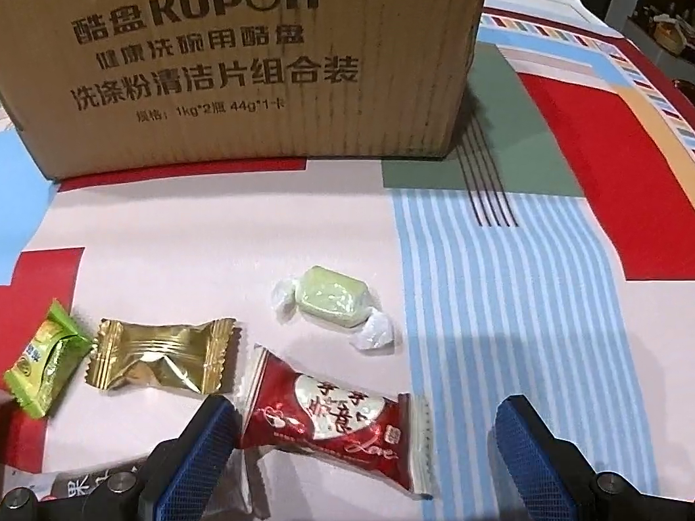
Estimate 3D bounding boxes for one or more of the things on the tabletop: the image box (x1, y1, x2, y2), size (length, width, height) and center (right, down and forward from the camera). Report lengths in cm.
- red candy packet: [240, 346, 433, 497], [6.5, 3.1, 1.8], [-0.3, 5.0, 11.8] cm

